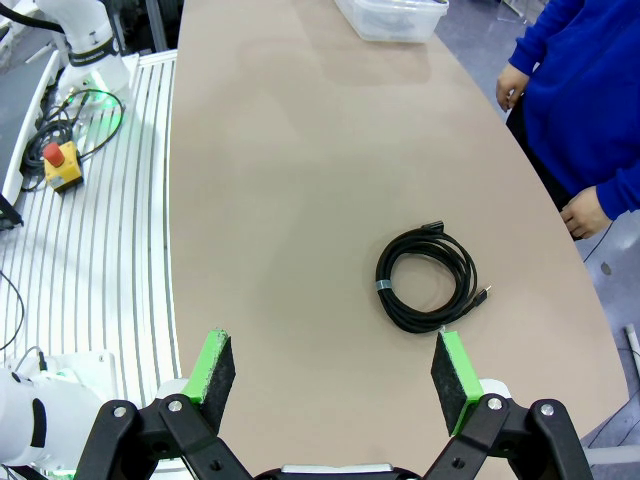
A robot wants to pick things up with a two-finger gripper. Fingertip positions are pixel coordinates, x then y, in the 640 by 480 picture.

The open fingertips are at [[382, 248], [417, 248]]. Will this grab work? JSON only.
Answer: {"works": false, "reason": "finger_hits_object"}

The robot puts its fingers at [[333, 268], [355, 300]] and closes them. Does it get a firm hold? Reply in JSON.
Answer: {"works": false, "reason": "misses"}

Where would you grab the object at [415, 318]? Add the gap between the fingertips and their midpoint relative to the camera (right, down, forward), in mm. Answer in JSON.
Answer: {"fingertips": [[431, 291], [463, 336]], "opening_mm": 68, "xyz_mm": [153, 78, 414]}

